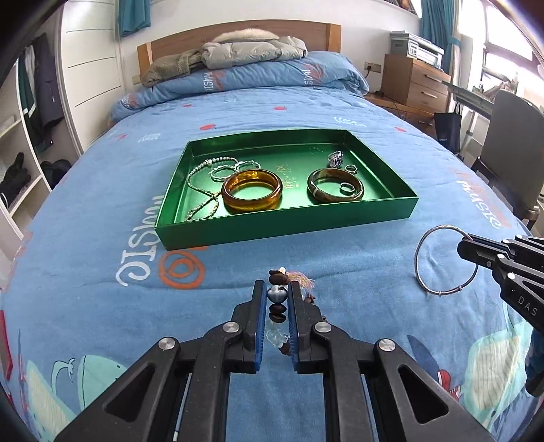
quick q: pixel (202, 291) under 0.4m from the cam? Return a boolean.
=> True
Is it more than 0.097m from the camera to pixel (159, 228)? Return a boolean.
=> True
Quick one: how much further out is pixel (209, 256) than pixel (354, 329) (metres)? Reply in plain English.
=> Something like 0.050m.
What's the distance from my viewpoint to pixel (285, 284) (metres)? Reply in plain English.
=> Its depth is about 0.118m.
